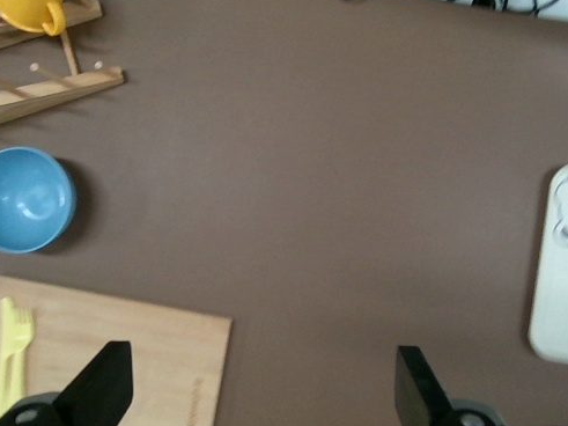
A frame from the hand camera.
[request] How far is the spot at (529, 406) from the spot at (100, 61)? (in centimeters)
[reply] Just about 73.1 cm.
[request] depth of the spot at (178, 133)
(in centimeters)
[reply] It's about 62.3 cm away.
[request] Can you tell how far the spot at (286, 7) is from the camera? (in centimeters)
[reply] 62.5 cm or so.
